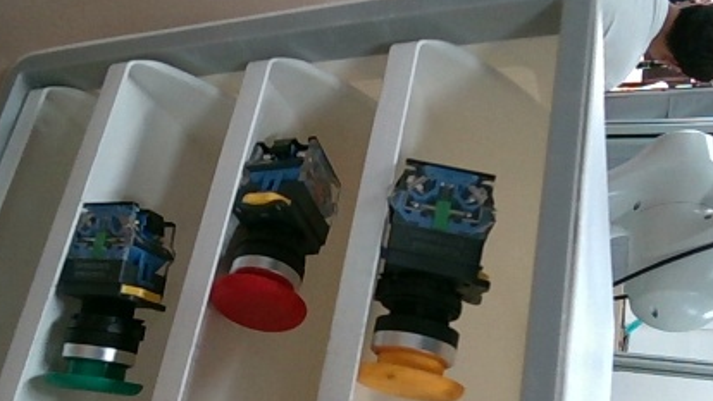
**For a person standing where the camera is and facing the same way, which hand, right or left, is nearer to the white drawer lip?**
right

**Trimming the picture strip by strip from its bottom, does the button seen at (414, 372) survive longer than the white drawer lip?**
no

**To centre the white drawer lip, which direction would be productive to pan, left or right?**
right

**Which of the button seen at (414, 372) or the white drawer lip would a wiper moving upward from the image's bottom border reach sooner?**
the button

